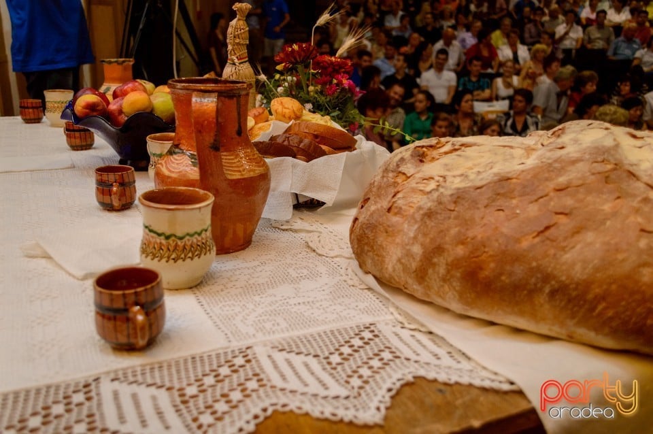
Judging by the image, how wide do you think the small wooden barrel cup at <129, 307> is? Answer: 0.073 m
Judging by the image, how wide do you think the painted ceramic cup at <177, 235> is? Answer: 0.081 m
What's your best estimate of how long the clay jug with drip glaze at <229, 161> is? Answer: 0.221 m
What is the longest measurement of the painted ceramic cup at <177, 235>? Answer: 0.119 m
Out of the clay jug with drip glaze at <229, 161> and the small wooden barrel cup at <129, 307>, which is closer in? Answer: The small wooden barrel cup
